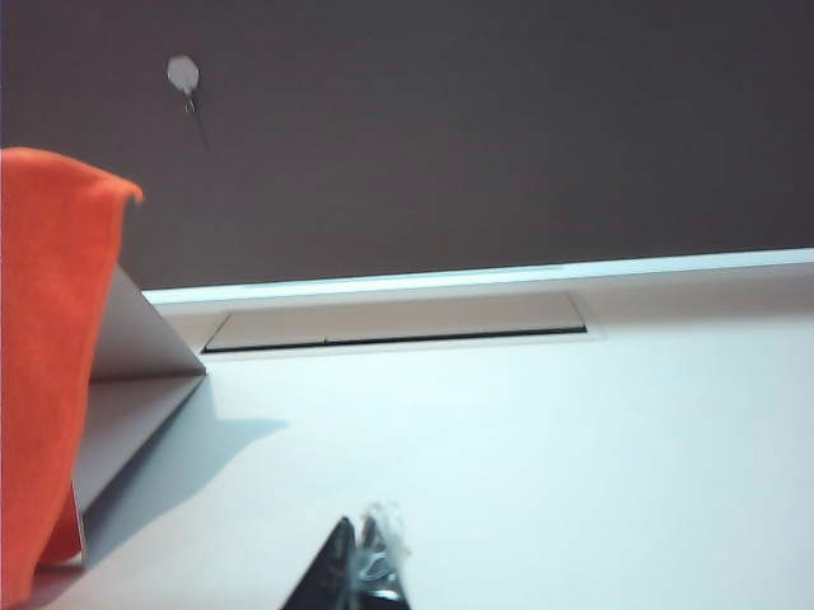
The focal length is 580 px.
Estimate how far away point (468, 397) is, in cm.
46.0
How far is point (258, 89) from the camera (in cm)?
57.6
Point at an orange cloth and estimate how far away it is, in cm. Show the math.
Position in the image: (64, 203)
Edge pixels: (70, 159), (70, 552)
Size in pixels = 552 - 159 = 393 px
True size ≈ 21.9 cm
Distance = focal length · true size / size in pixels = 580 · 21.9 / 393 = 32.3 cm
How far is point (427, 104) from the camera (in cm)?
57.6
